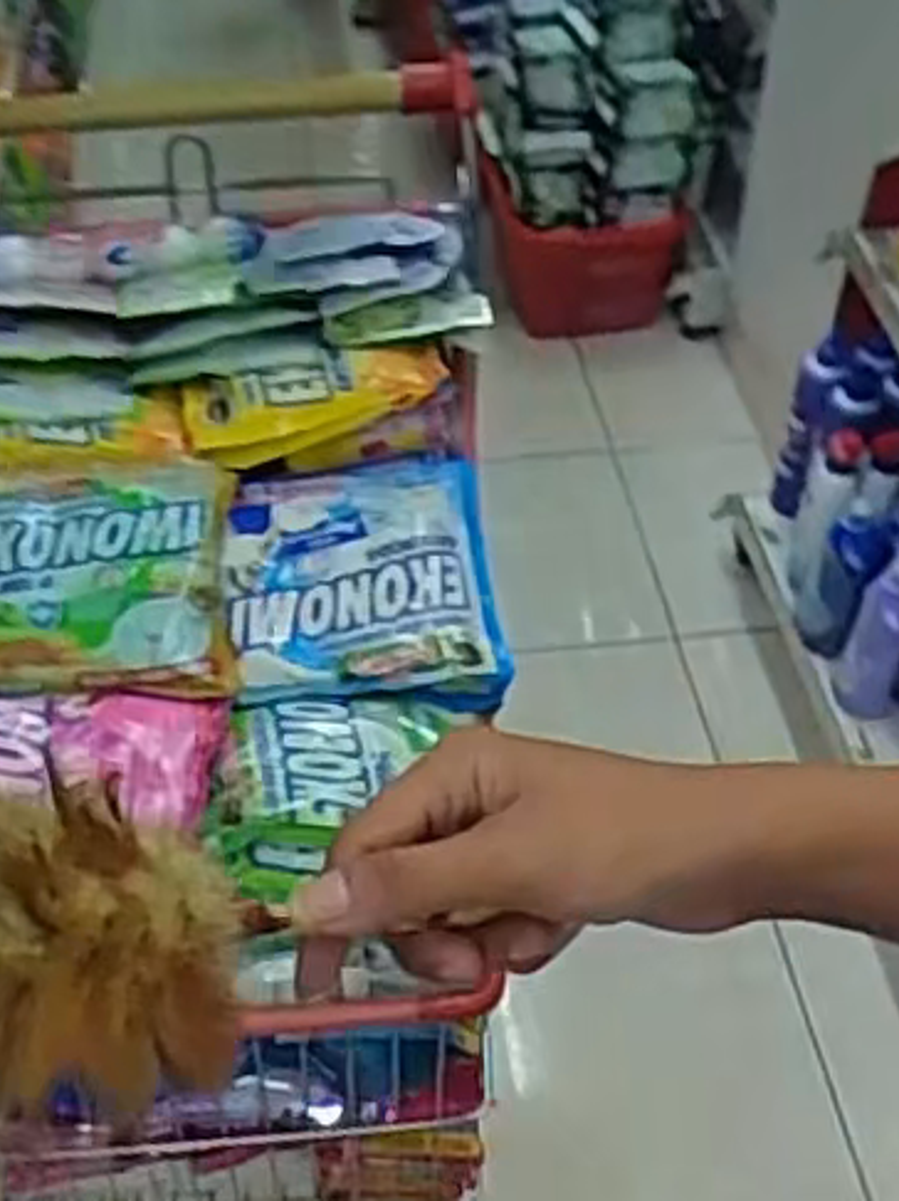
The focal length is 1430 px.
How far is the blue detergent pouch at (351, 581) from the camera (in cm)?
85.8
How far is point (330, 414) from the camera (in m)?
0.917
